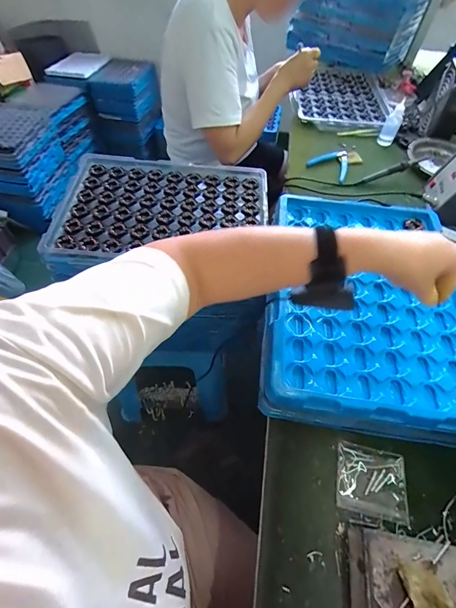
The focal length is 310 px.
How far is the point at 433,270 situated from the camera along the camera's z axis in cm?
32.2

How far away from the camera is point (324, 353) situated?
404 millimetres

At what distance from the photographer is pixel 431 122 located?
2.575 ft

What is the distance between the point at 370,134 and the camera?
2.741ft

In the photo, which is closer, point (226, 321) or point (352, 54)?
point (226, 321)

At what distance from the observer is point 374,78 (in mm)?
1007

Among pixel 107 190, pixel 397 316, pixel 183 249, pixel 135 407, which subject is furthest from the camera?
pixel 135 407

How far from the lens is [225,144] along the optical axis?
0.741 m

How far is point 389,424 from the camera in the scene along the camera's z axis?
363mm

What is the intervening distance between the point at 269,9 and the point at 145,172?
496 mm

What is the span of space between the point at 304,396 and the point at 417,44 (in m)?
1.360

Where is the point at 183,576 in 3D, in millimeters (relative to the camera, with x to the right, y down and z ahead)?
(-39, 237, 266)

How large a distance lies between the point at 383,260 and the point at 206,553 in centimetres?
47.0

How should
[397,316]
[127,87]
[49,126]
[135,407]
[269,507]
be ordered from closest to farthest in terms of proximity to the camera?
[269,507], [397,316], [135,407], [49,126], [127,87]

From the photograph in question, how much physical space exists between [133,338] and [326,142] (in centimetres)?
80.9

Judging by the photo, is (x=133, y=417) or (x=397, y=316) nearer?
(x=397, y=316)

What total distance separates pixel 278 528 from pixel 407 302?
34.1cm

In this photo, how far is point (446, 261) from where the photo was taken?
0.318 meters

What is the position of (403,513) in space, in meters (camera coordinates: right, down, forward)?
(0.198, 0.236, 0.350)

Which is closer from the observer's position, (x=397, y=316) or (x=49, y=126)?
(x=397, y=316)

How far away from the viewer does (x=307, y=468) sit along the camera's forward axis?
37.3 cm

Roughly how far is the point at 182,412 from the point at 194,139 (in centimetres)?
87.4

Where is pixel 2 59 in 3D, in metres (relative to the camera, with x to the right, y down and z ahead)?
(-1.074, -1.163, 1.475)
